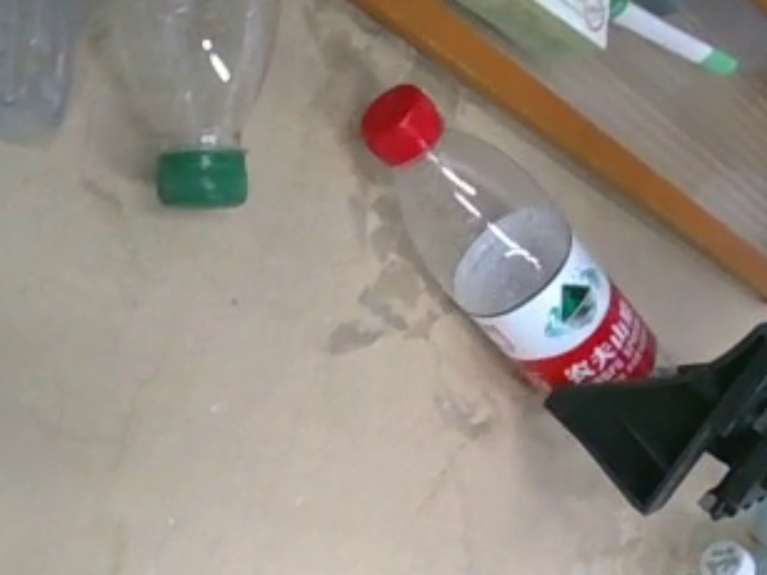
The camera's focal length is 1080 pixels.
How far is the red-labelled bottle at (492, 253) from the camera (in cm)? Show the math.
True size ~ 6.2 cm
Endpoints: (448, 291), (551, 204)
Apparent size = sqrt((551 - 448)**2 + (291 - 204)**2) = 135 px
Depth = focal length * true size / apparent size = 1080 * 6.2 / 135 = 49.6 cm
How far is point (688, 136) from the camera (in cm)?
63.5
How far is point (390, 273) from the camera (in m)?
0.496
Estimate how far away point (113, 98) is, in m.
0.391
